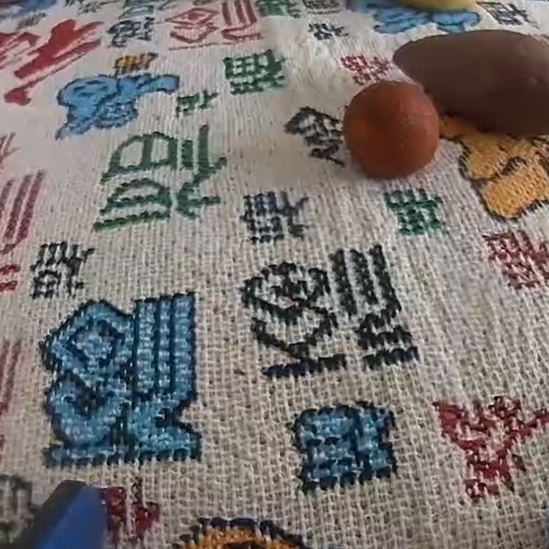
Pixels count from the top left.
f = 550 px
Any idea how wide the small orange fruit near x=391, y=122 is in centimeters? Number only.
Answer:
3.0
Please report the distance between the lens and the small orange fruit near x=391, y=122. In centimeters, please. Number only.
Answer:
15.9
